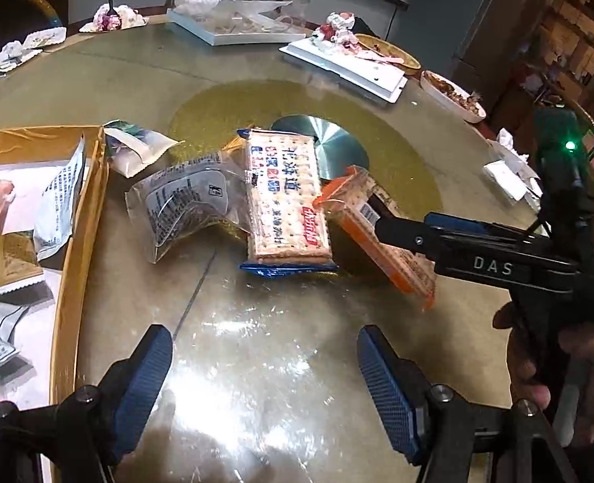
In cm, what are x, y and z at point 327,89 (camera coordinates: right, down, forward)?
(5.3, -24.2, 46.9)

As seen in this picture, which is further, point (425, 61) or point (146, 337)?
point (425, 61)

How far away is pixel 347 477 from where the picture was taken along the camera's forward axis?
0.18 meters

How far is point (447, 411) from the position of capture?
2.75 inches

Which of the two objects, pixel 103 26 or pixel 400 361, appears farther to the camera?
pixel 103 26

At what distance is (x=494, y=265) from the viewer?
0.14 m

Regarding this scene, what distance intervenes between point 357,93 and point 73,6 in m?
1.34

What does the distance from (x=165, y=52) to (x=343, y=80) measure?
12.38 inches

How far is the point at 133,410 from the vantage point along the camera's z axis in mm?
73

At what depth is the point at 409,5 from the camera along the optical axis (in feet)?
4.58

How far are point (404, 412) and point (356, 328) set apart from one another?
0.603 feet

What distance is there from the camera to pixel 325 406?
0.21 meters

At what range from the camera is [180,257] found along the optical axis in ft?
0.80

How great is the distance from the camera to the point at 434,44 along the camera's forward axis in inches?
52.52

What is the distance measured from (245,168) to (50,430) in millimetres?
197

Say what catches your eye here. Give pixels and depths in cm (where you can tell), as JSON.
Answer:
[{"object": "white cracker pack", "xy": [286, 204], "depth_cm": 22.5}, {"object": "silver disc", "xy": [330, 142], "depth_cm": 35.4}, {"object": "clear bag", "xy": [184, 210]}, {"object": "tray", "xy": [80, 256], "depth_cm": 15.5}]

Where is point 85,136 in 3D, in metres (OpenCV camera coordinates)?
(-0.163, -0.084, 0.201)

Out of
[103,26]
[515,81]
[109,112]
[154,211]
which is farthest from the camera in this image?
[515,81]
